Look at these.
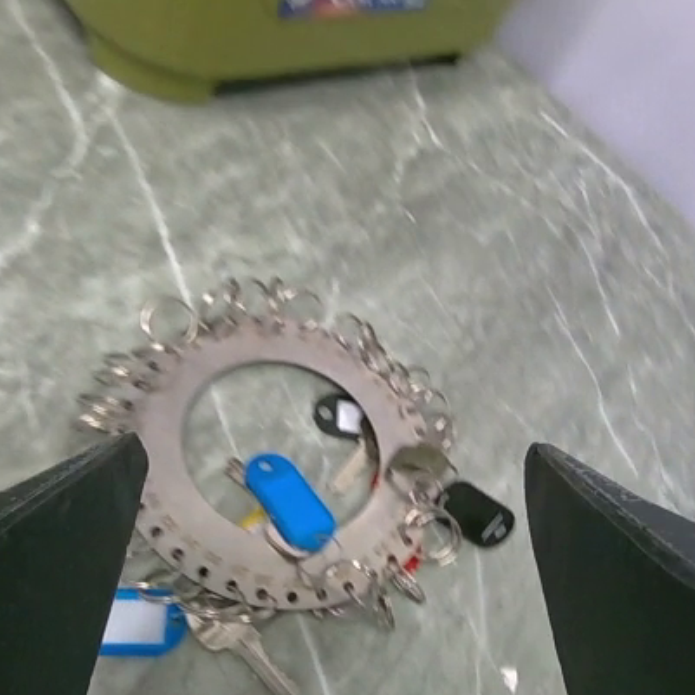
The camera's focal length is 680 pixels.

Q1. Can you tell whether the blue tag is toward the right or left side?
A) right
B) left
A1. B

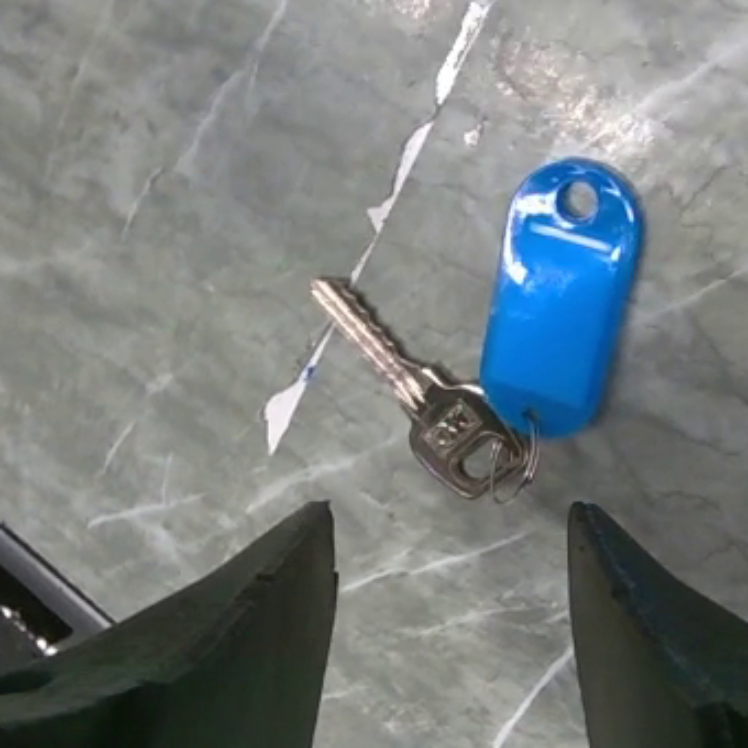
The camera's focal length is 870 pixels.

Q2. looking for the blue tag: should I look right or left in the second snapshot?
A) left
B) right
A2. B

